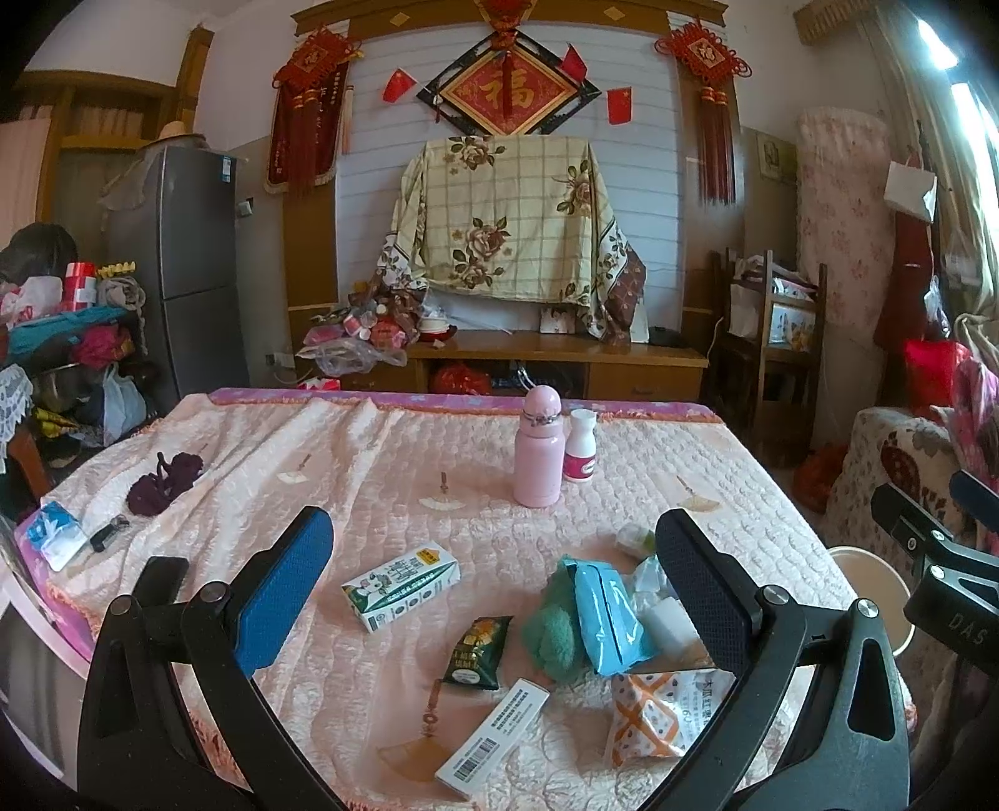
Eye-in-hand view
Prompt: Estimate the true distance between the pink bottle located at (539,446) and the dark snack packet located at (473,663). (in mm)
Response: It's about 284 mm.

Prompt: How wide is the pink bottle located at (539,446), for grasping purposes in mm?
Response: Best guess: 65 mm.

Prompt: What is the direct line distance between the blue pouch located at (615,640) and the white barcode box located at (504,713) in mm?
Response: ~118 mm

